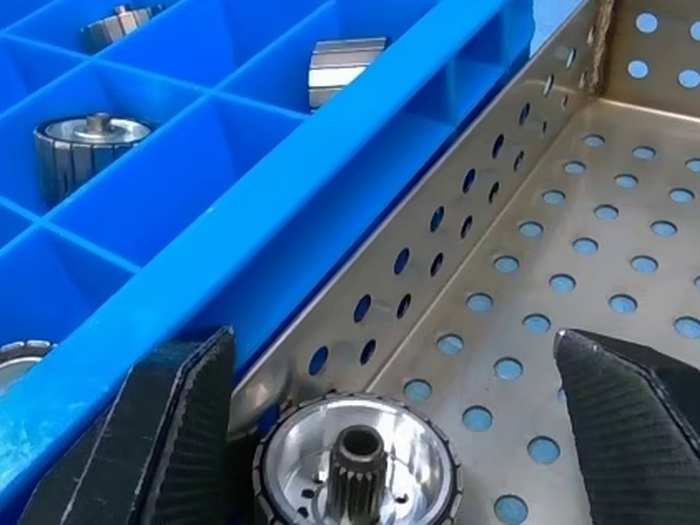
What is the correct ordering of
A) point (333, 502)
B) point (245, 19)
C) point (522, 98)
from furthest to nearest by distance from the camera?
point (245, 19), point (522, 98), point (333, 502)

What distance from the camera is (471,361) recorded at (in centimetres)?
15.0

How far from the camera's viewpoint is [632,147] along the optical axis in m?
0.20

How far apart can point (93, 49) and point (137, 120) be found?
5.6 centimetres

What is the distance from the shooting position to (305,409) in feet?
0.38

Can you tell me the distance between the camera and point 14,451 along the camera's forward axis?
0.243 feet

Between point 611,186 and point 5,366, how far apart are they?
0.522 feet

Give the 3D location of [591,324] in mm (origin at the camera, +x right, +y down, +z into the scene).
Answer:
(56, 15, 154)

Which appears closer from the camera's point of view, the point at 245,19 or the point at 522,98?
the point at 522,98

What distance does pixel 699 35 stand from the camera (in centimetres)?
19.4

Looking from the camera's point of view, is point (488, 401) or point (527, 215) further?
point (527, 215)

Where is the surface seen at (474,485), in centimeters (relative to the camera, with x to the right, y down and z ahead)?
(2.5, 4.4, 12.8)

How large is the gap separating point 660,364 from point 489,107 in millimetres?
83

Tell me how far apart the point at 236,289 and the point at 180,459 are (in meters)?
0.04

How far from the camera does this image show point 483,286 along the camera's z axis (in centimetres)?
16.5

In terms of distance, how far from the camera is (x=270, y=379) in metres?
0.11

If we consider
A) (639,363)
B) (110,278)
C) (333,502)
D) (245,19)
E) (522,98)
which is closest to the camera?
(639,363)

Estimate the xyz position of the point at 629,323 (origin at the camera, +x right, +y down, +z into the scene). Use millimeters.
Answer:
(64, 14, 153)

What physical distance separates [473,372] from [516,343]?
0.01 m

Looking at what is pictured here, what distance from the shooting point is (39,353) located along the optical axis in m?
0.12

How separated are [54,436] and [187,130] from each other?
103mm

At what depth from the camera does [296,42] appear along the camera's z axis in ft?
0.62

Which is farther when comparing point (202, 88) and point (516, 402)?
point (202, 88)
